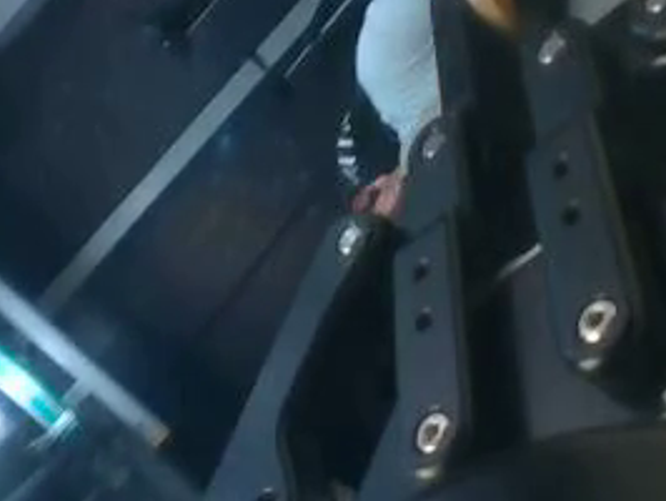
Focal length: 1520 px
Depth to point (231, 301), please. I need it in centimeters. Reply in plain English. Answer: Seen from the camera, point (231, 301) lies at a depth of 497.0 cm.
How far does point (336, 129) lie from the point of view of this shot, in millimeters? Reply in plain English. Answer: Point (336, 129) sits 4771 mm from the camera.
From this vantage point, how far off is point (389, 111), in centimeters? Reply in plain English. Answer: From the lens, point (389, 111) is about 214.5 cm away.
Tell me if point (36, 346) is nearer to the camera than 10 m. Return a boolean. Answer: True
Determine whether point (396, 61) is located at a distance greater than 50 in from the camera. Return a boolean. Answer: True
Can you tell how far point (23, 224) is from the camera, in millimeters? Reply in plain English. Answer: Point (23, 224) lies at roughly 4895 mm from the camera.
